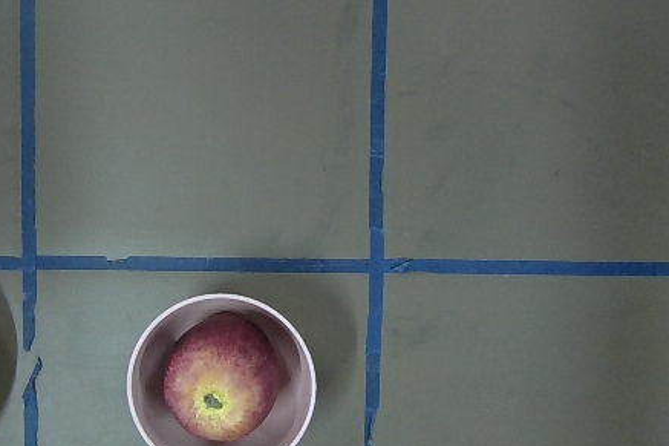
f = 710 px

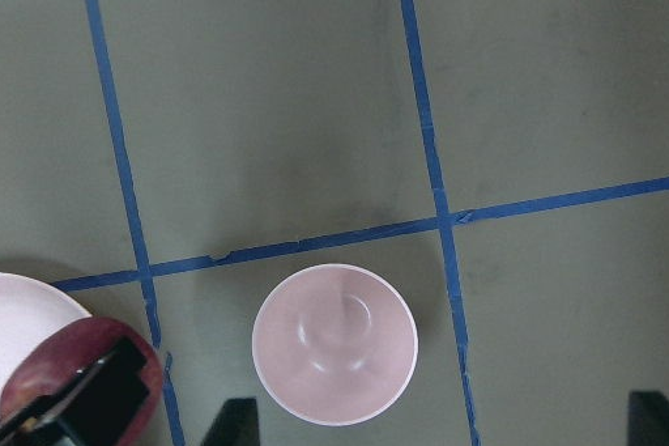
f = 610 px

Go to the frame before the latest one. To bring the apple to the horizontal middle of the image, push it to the right.
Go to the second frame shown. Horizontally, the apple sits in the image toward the left.
